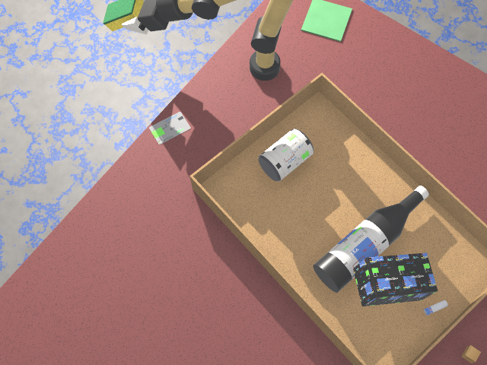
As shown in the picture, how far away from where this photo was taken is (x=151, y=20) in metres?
1.439

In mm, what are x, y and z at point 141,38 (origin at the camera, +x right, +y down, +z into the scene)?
(-414, -588, 2642)

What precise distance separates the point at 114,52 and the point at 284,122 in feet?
4.252

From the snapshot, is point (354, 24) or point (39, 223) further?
point (39, 223)

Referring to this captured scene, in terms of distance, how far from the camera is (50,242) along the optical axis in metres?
1.438

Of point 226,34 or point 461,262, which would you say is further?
point 226,34

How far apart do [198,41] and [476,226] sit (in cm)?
156.8

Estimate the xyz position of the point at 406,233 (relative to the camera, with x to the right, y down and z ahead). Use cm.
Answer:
(36.2, 11.2, 143.6)

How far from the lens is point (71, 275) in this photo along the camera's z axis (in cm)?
140.8

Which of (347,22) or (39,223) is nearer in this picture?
(347,22)

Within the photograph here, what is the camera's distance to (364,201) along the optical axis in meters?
1.467

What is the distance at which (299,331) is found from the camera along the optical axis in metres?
1.357

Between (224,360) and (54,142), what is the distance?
141.3 cm

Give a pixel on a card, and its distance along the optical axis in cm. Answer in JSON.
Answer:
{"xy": [170, 128], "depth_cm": 154.5}

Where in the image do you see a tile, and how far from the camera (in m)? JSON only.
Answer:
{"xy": [326, 20], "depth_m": 1.658}

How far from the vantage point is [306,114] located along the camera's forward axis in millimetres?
1554

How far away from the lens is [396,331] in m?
1.352

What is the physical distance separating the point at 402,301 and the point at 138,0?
907mm

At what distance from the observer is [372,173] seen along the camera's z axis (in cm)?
149.3
